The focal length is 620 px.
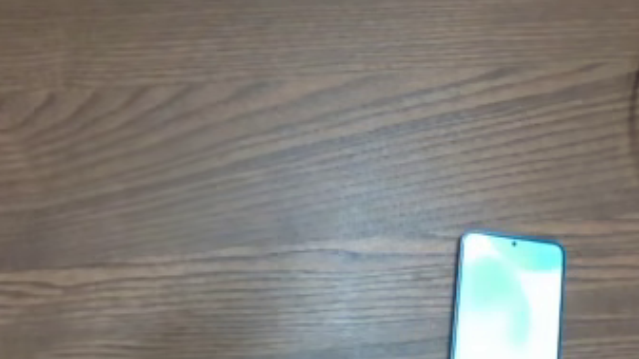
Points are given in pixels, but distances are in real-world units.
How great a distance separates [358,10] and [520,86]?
0.134 m

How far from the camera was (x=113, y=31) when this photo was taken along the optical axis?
452 mm

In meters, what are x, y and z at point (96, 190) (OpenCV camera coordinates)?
(-0.150, 0.008, 0.422)

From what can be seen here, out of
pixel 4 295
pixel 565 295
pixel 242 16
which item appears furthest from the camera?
pixel 242 16

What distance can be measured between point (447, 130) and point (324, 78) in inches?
3.82

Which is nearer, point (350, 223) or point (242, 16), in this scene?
point (350, 223)

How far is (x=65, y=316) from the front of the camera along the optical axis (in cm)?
40.0

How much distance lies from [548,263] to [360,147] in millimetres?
155

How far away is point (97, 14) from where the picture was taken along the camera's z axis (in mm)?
454

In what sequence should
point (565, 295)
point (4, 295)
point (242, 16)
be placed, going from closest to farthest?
point (4, 295)
point (565, 295)
point (242, 16)

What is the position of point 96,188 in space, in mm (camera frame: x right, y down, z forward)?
(-150, 7, 422)

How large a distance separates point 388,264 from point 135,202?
17.7cm

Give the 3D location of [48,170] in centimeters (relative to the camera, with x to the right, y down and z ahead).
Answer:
(-18.2, -0.6, 42.3)

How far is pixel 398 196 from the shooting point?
43.7 centimetres

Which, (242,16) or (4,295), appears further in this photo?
(242,16)

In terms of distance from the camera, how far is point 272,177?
43.3 cm

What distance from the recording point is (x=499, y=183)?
0.445m

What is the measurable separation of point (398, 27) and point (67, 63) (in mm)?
238

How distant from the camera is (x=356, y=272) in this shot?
0.421 meters

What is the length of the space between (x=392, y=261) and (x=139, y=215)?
0.573 ft

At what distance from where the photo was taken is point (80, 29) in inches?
17.71

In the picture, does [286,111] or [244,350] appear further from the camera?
[286,111]

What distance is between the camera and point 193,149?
434mm
